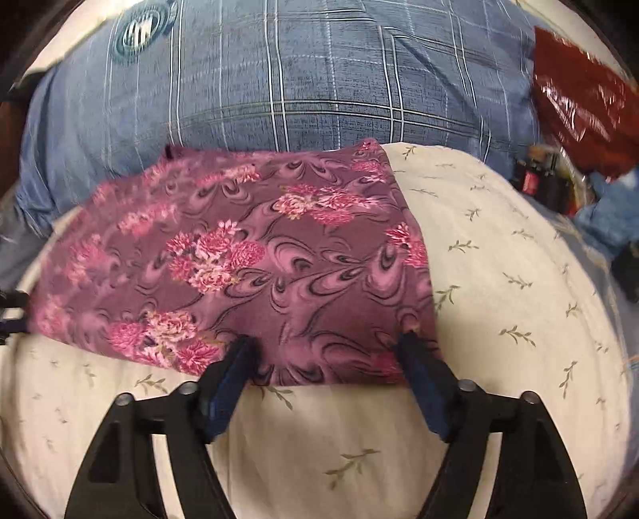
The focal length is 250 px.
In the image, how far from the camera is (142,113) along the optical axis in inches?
9.46

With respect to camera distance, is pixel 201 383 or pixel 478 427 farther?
pixel 201 383

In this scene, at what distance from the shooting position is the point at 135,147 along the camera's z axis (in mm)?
265

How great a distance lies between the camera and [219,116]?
0.266m

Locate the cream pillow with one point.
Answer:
(519, 280)

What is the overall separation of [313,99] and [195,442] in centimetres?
34.8

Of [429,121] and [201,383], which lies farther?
[429,121]

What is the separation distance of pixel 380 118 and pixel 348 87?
0.203ft

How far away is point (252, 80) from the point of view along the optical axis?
0.243m

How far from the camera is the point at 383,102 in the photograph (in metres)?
0.267

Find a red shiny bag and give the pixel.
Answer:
(579, 103)

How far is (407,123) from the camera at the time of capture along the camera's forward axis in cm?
28.3

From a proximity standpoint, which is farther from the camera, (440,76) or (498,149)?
(498,149)

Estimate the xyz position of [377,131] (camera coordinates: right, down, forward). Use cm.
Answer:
(7.4, -19.2, 29.0)

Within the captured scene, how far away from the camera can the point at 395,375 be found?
96 mm

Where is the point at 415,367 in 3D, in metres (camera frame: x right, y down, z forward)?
(0.034, 0.035, 0.080)

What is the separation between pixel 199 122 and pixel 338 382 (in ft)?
1.168

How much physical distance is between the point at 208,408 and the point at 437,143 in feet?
1.276

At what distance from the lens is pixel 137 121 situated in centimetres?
24.5
